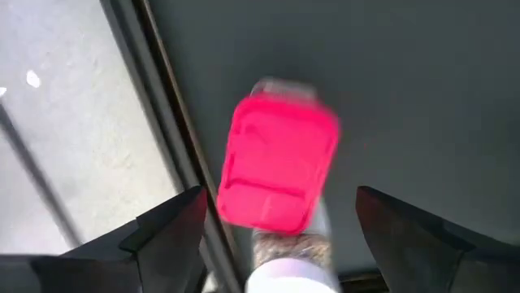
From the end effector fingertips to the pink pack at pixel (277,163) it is 17mm.
